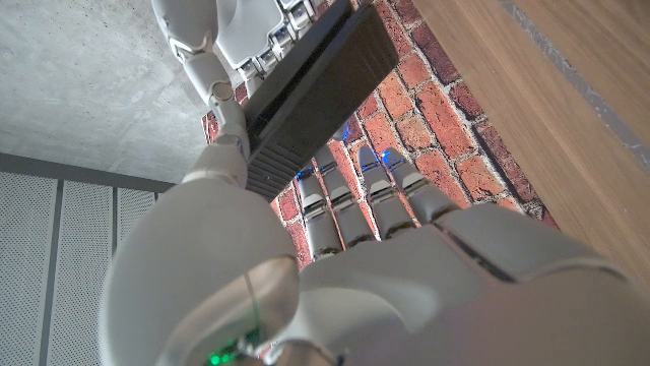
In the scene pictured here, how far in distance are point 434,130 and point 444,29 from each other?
0.635ft

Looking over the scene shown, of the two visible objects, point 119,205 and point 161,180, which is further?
point 161,180

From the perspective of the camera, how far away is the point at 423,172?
0.527 metres

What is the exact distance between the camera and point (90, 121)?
92.1 centimetres

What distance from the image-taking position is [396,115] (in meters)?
0.582

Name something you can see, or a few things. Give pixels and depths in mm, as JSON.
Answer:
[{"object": "stapler", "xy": [316, 97], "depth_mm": 134}]

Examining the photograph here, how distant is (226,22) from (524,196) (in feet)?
1.807

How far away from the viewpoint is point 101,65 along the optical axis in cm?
76.5

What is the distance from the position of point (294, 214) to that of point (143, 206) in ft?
3.457

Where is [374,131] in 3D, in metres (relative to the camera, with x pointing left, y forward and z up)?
(-0.145, 0.604, 0.140)

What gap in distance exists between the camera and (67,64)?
28.88 inches

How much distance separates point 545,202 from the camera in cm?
40.7

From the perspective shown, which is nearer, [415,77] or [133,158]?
[415,77]

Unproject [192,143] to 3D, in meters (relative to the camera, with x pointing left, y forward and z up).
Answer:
(0.673, 1.195, 0.218)

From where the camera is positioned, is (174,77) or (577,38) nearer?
(577,38)

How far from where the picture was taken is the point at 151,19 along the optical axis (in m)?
0.702

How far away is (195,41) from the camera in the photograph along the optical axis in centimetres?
14.6

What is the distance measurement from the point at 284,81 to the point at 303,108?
22 millimetres
